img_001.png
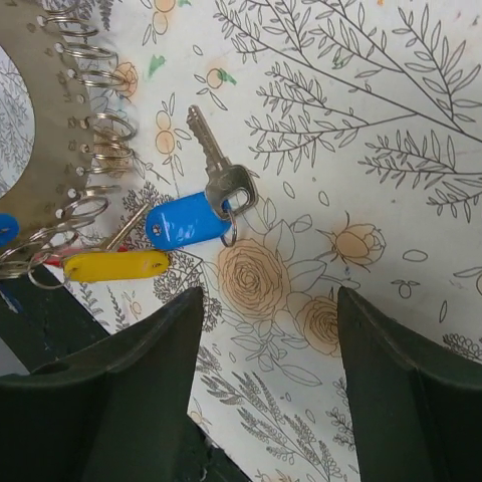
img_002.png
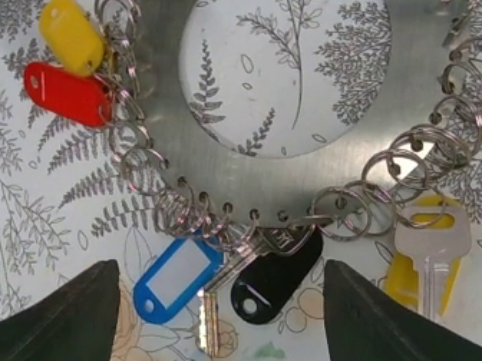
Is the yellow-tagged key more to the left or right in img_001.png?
left
